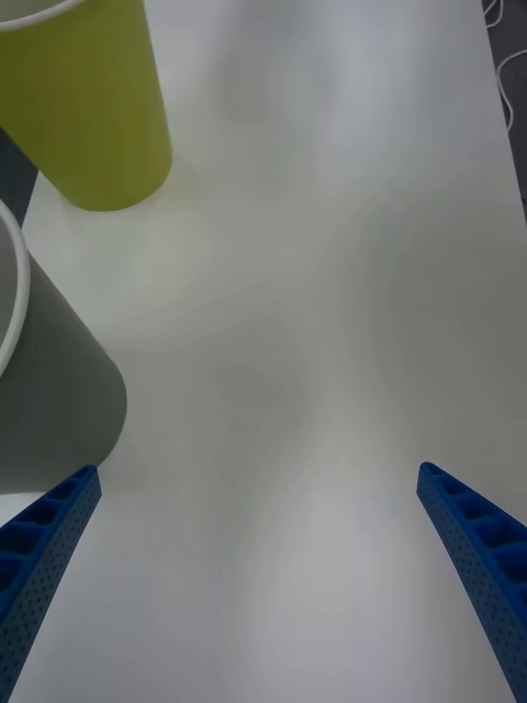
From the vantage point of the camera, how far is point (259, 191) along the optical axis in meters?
0.529

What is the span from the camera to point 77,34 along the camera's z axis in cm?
33.1

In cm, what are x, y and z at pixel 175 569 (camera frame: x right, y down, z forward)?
(-7.7, 19.2, 38.2)

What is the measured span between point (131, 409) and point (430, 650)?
34.1 cm

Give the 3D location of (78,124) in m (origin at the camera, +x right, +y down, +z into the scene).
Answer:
(-0.173, -0.216, 0.402)

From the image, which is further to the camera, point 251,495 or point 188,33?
point 188,33

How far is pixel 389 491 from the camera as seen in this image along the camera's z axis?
39.5 cm

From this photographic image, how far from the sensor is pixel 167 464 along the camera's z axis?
41.7 cm

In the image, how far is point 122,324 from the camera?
47.5cm

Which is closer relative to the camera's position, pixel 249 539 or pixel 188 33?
pixel 249 539

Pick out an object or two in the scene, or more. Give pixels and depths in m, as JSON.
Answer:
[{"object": "gray bin", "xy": [51, 395], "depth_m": 0.281}, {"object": "green bin", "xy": [92, 109], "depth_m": 0.395}]

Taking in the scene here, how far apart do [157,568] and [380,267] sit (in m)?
0.379

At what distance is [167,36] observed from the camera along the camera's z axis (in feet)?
2.117

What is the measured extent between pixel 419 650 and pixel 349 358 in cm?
25.9

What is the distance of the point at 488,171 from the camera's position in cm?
52.2

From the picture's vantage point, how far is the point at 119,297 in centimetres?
48.7

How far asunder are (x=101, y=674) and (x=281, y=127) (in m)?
0.624
